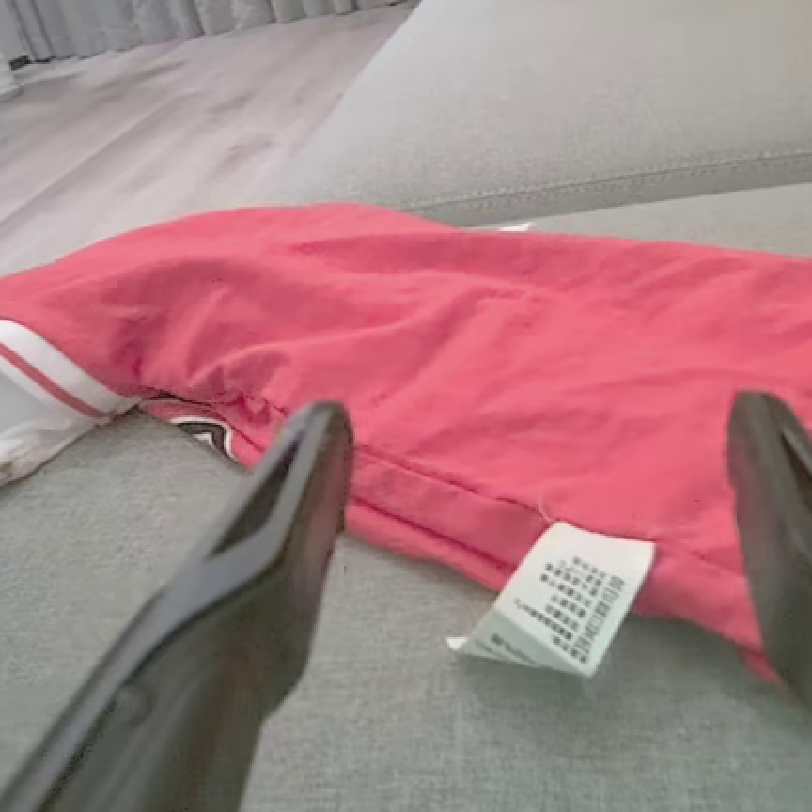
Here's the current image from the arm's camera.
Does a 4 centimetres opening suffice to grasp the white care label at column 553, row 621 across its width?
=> yes
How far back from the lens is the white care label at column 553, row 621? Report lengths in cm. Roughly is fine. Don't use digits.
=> twenty centimetres
